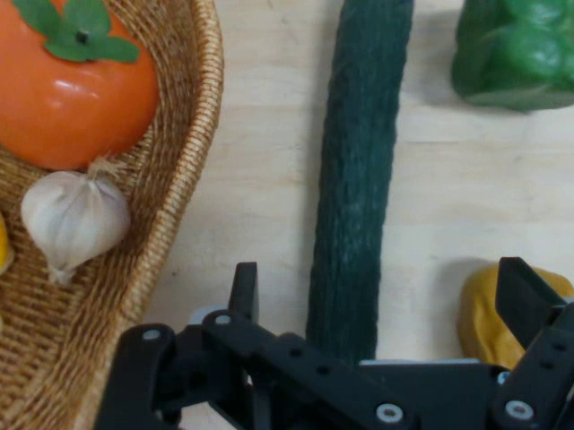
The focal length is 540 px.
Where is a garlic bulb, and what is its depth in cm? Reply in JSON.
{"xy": [74, 212], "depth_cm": 24.9}
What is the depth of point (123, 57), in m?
0.254
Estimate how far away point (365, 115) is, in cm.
27.6
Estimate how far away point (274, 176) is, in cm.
31.3
